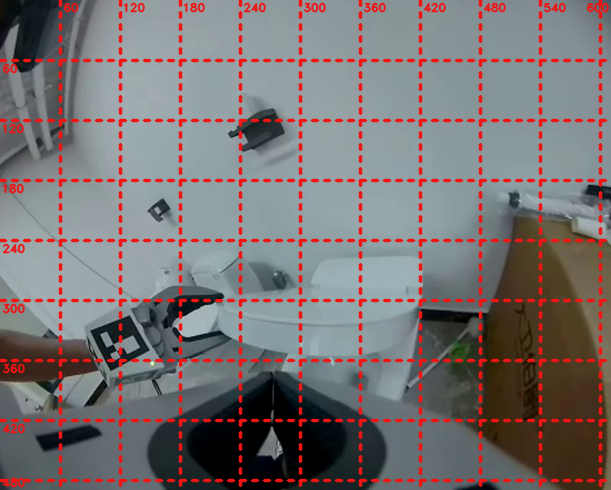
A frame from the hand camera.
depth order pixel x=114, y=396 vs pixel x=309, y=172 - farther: pixel x=114, y=396
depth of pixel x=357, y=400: 6.8cm
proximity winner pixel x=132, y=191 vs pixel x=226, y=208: pixel x=226, y=208
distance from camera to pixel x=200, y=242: 141.5cm
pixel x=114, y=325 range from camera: 14.5cm
